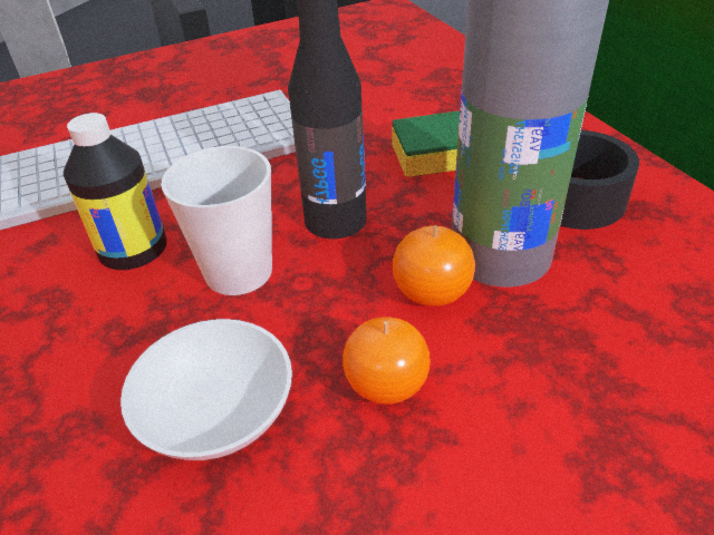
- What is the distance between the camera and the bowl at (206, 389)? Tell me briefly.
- Its depth is about 46 cm.
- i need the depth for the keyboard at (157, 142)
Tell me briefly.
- 70 cm, roughly.
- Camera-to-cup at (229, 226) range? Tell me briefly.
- About 47 cm.
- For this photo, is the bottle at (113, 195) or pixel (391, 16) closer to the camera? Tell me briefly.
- The bottle at (113, 195) is nearer.
